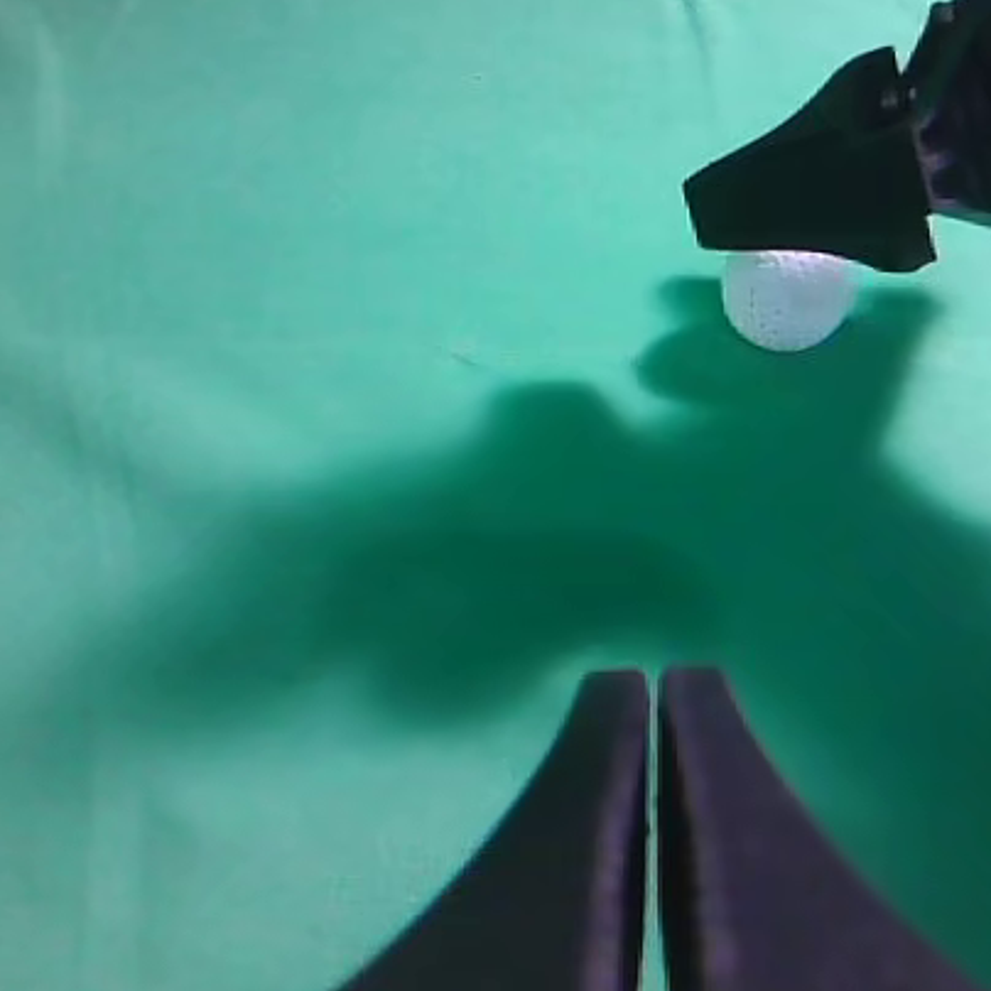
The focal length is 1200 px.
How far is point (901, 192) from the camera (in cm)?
28.8
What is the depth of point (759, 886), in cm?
7.9
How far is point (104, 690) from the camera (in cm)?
29.5
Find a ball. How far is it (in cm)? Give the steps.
Position in the image: (788, 298)
Endpoints: (724, 301), (854, 301)
Span in the image = 854 - 724 = 130 px
True span: about 4.0 cm
Depth = focal length * true span / span in the image = 1200 * 4.0 / 130 = 36.9 cm
